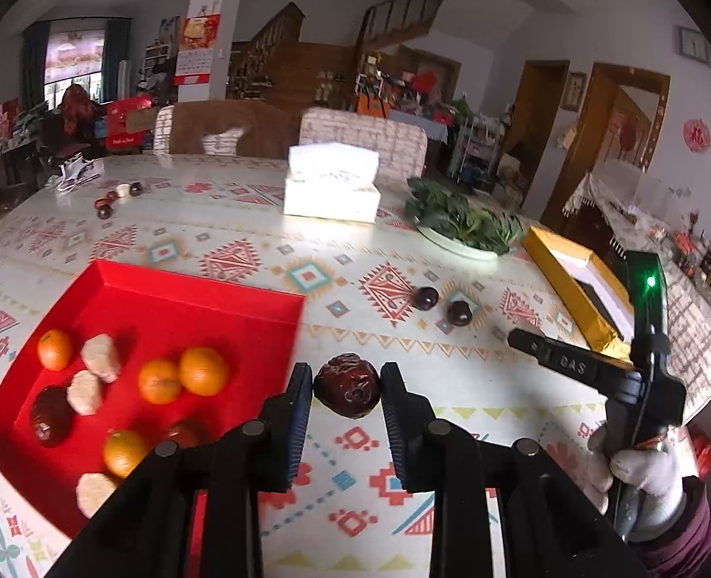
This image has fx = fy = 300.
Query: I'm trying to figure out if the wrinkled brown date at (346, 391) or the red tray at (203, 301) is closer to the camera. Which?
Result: wrinkled brown date
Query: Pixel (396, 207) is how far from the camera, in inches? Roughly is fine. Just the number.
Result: 21
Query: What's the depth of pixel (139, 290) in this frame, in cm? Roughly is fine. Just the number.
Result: 24
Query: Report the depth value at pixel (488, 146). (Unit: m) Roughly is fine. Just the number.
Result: 3.35
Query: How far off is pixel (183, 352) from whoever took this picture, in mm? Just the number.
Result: 208
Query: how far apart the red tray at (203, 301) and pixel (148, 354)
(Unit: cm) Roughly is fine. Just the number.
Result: 7
